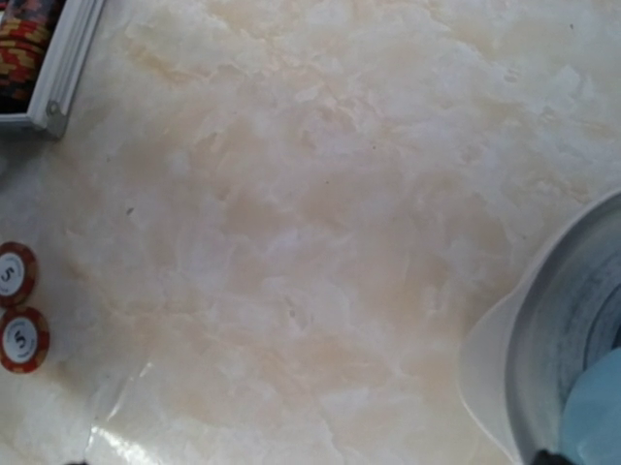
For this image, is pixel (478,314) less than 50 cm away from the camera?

Yep.

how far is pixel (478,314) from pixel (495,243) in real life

About 3.5 cm.

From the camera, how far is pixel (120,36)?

About 29.7 cm.

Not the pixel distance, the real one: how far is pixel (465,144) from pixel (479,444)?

About 14.7 cm.

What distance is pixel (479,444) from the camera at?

About 21.3 cm.

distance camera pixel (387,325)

About 23.2 cm.

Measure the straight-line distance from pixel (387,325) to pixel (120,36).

About 24.3 cm.

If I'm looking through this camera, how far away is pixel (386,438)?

About 22.0 cm.

